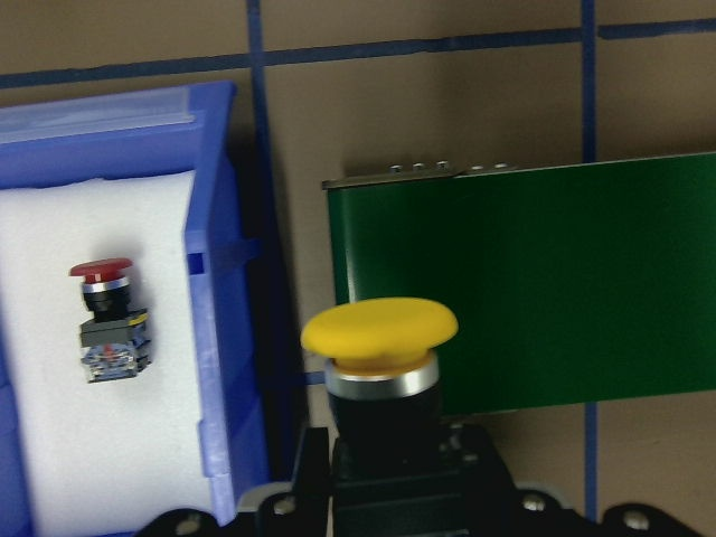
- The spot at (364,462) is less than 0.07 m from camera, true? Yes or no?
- no
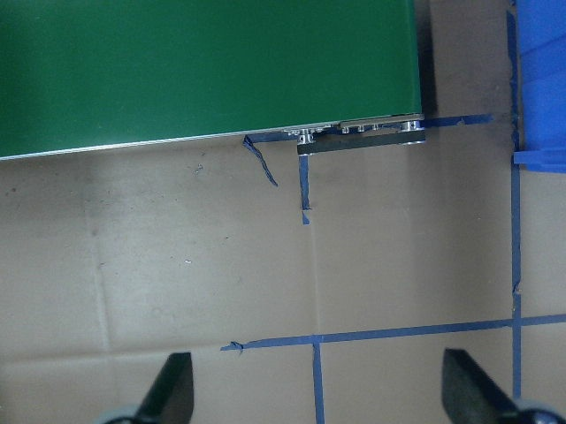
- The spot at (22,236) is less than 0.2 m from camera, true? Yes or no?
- no
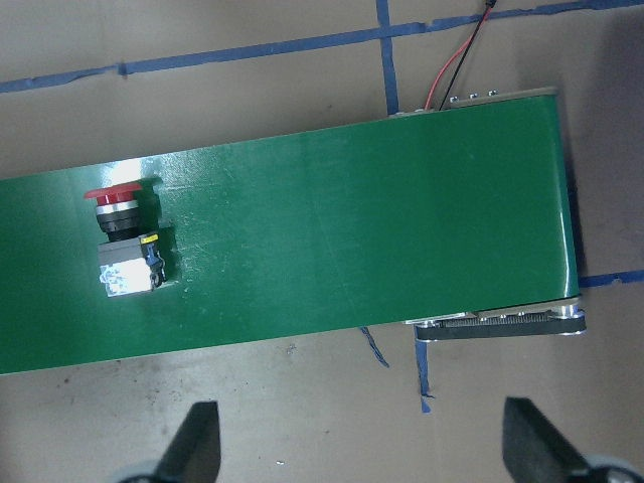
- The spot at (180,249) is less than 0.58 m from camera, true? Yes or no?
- yes
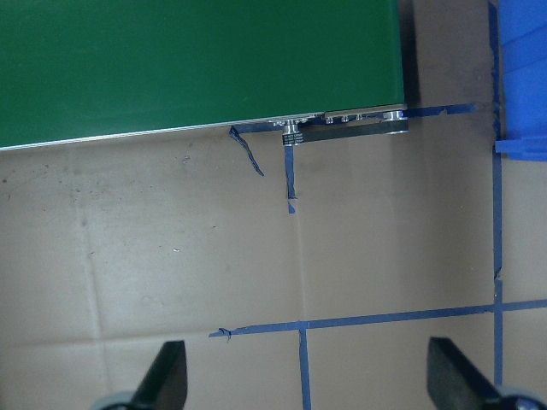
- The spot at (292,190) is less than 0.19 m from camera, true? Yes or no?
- no
